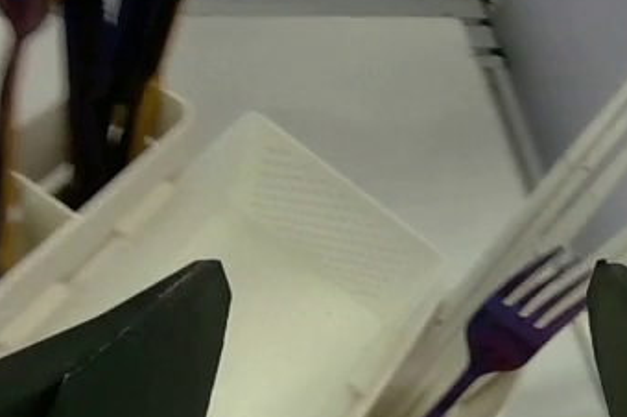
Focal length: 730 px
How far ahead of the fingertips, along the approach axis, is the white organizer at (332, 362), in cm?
10.4 cm
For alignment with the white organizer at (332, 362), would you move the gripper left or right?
left
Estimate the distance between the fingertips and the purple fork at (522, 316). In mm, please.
110 mm
